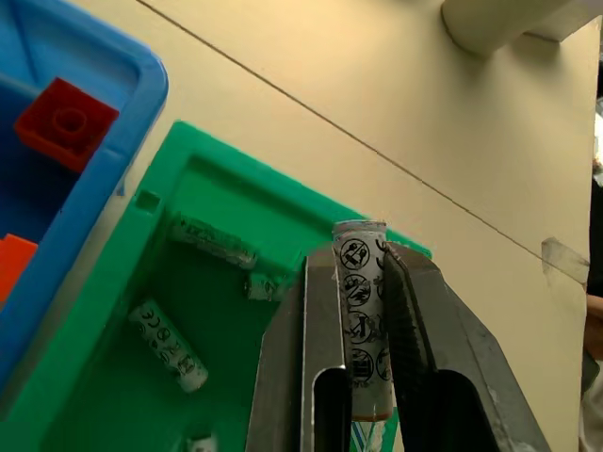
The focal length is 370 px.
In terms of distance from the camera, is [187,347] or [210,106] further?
[210,106]

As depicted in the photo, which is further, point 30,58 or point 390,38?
point 390,38

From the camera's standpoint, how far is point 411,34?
0.346 meters

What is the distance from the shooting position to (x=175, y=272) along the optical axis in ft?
0.608

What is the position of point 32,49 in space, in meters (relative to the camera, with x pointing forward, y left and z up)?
(0.142, 0.102, 0.068)

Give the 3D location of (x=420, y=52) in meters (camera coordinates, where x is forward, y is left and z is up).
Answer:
(0.346, -0.117, 0.163)

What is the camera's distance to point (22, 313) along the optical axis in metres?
0.103

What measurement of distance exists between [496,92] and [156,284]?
38.9 centimetres

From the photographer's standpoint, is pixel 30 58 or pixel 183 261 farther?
pixel 183 261

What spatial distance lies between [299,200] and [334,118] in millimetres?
135

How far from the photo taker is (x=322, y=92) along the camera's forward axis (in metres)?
0.274

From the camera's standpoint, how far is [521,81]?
42.1 cm

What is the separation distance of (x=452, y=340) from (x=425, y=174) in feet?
0.866

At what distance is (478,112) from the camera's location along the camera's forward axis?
0.366 metres

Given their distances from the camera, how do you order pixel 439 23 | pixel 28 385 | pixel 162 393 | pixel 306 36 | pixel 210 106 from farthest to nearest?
pixel 439 23, pixel 306 36, pixel 210 106, pixel 162 393, pixel 28 385

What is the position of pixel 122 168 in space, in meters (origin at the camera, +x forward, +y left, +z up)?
(0.125, 0.059, 0.019)

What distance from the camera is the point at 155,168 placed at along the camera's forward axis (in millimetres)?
131

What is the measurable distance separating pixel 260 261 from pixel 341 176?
0.106 metres

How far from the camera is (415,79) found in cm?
33.2

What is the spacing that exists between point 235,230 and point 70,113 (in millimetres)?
84

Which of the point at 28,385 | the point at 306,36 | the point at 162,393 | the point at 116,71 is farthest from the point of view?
the point at 306,36

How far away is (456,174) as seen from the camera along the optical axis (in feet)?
1.072

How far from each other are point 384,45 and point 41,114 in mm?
276
